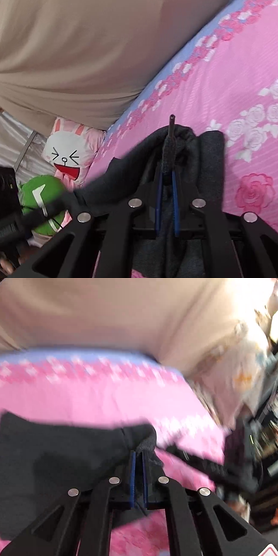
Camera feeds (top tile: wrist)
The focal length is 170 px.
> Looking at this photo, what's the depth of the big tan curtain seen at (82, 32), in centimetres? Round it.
~41 cm
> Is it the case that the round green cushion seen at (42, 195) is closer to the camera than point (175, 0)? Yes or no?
No
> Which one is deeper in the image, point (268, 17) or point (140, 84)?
Point (140, 84)
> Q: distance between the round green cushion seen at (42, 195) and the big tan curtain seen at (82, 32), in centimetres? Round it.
~88 cm
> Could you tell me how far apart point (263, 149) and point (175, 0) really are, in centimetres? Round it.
~41 cm
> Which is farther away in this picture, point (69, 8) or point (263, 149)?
Point (69, 8)
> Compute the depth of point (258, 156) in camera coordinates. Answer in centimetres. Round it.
~12 cm
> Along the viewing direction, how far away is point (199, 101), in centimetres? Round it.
~25 cm
